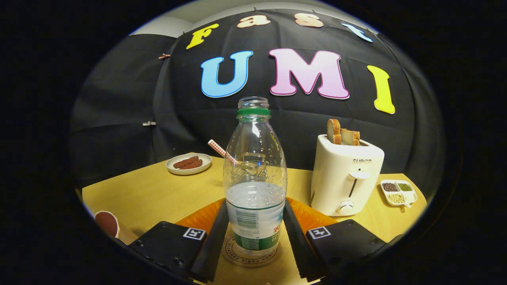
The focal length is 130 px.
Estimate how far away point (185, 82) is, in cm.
67.4
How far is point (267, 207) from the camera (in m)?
0.096
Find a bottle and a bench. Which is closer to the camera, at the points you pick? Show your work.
Bottle: at (255, 178), depth ≈ 9.8 cm
Bench: at (158, 190), depth ≈ 28.6 cm
Comparison: 9.8 < 28.6
Answer: bottle
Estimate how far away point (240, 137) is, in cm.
10.4
